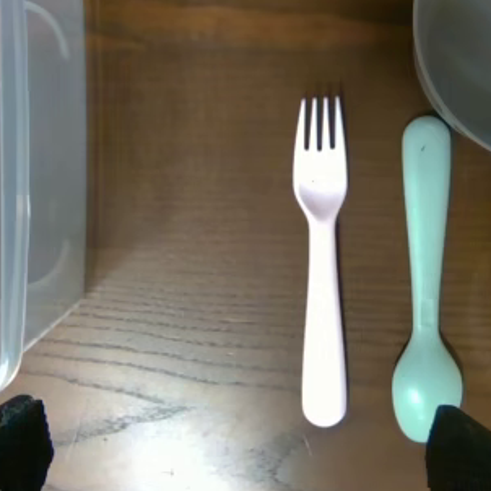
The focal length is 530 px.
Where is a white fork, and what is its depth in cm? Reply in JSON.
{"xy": [321, 161], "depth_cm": 25.3}
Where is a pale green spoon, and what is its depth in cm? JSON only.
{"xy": [425, 382], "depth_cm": 26.0}
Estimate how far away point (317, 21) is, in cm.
24.8
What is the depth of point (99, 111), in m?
0.263
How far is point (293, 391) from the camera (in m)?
0.271
